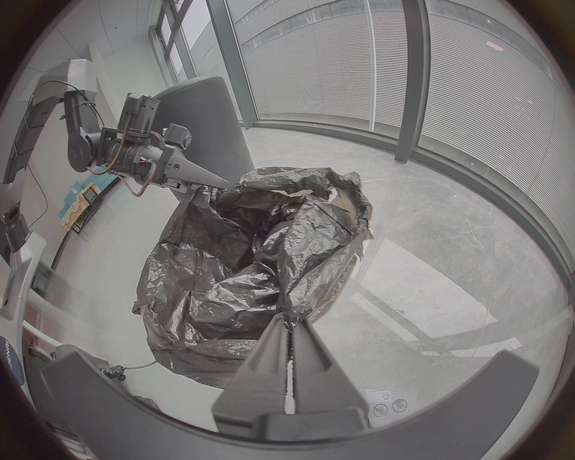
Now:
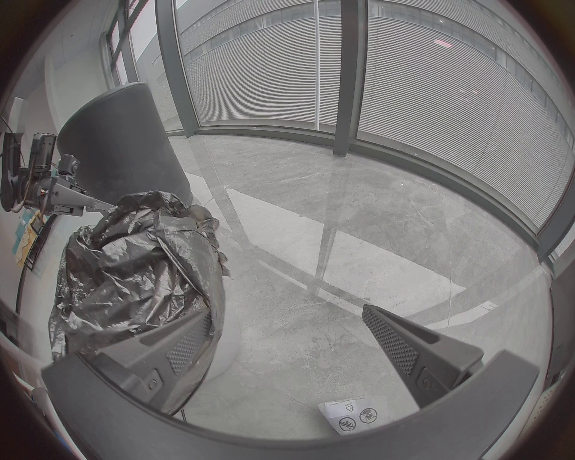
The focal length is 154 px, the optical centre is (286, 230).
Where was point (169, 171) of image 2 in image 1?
[242, 162]
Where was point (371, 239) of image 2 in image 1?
[426, 250]
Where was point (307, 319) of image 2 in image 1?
[361, 314]
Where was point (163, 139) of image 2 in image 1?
[239, 132]
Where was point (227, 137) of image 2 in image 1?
[287, 132]
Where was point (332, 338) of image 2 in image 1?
[379, 335]
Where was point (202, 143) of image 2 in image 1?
[262, 136]
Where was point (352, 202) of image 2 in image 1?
[411, 212]
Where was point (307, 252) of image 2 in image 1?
[367, 253]
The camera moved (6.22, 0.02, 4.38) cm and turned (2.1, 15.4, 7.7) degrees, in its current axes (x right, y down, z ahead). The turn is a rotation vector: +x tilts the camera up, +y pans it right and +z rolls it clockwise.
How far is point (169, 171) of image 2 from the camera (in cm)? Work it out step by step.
In image 1: (242, 162)
Lens distortion: too large to triangulate
Depth by eye ≈ 38.6 cm
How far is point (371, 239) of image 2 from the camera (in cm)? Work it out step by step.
In image 1: (426, 250)
Lens distortion: too large to triangulate
Depth by eye ≈ 37.4 cm
